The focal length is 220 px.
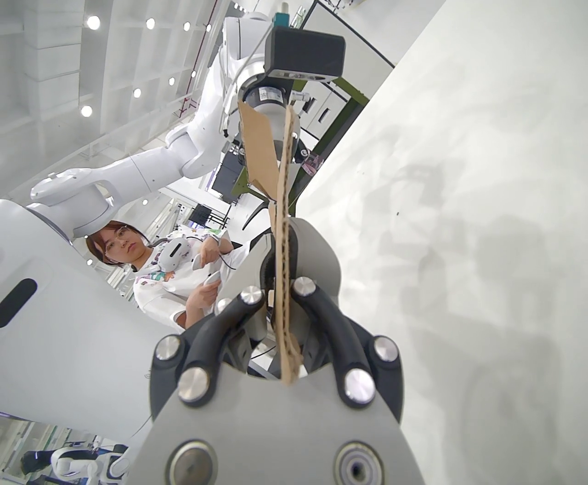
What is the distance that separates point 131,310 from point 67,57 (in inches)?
209.29

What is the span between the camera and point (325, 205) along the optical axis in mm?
502

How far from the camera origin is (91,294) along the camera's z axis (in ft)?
1.095

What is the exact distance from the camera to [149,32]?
13.461 ft

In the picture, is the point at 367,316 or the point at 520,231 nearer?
the point at 520,231

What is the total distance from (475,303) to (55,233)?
564mm

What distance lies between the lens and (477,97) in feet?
0.807

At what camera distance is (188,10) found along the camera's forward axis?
4.597 m

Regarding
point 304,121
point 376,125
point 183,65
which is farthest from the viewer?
point 183,65

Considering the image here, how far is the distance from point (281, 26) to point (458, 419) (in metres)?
0.331

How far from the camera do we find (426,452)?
0.150 meters

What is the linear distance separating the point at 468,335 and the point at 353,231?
0.221 m

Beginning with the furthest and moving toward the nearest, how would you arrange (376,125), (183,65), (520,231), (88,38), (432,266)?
(183,65) > (88,38) > (376,125) > (432,266) > (520,231)

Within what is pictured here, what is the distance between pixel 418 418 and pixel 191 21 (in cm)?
731.0

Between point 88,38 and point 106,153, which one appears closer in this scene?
point 88,38

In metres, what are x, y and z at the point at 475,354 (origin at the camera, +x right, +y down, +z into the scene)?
(0.138, 0.097, 0.154)

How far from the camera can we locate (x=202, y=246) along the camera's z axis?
929mm

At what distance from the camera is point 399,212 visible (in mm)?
291

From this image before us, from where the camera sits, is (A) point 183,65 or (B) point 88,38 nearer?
(B) point 88,38

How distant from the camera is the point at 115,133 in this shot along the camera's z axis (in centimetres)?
453.3

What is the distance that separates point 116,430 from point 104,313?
0.198 m

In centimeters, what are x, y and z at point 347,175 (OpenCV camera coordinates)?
(11.5, -11.0, 46.3)

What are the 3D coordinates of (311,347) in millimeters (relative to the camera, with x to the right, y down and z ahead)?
(7, 44, 78)
